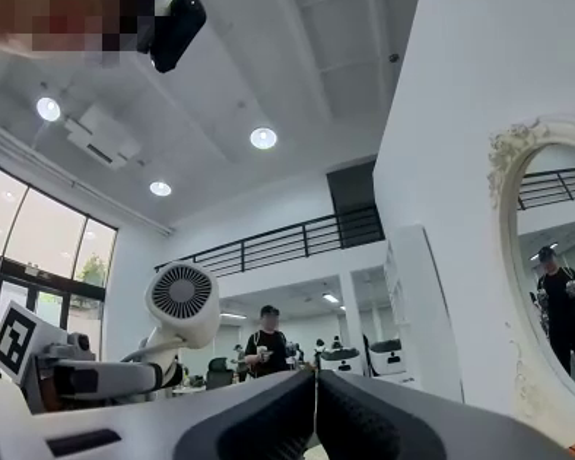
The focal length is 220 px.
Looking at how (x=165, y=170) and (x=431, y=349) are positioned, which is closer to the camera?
(x=431, y=349)

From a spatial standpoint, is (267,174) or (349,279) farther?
(267,174)

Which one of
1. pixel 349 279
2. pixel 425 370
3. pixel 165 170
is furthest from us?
pixel 165 170

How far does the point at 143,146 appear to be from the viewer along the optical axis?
5070mm

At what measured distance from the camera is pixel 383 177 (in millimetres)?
2753

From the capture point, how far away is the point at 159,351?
0.186 metres

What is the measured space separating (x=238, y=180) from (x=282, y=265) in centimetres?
281.5

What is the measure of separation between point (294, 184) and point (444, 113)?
499.6 cm

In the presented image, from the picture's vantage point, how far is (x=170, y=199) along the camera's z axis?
259.34 inches

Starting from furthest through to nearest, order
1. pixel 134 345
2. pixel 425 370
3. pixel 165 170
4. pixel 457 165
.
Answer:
pixel 165 170
pixel 134 345
pixel 425 370
pixel 457 165

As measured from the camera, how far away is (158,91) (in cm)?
410.2

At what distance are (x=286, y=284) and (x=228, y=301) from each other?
1820mm

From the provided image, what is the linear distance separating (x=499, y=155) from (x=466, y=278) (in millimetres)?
683

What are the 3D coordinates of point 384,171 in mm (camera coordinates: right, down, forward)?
(1179, -756, 2561)

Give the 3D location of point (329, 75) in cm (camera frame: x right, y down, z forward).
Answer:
(81.5, -348.4, 446.0)

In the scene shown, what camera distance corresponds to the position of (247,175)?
5.996 m

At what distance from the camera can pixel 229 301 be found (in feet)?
17.073

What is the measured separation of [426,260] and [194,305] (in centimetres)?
150.4

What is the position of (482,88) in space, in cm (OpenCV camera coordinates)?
(53.9, -44.4, 44.9)

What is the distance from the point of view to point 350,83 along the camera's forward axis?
462.2 cm

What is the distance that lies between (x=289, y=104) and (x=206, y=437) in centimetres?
562.2

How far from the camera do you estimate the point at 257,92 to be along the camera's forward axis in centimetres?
452.4

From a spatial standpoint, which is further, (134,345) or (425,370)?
(134,345)
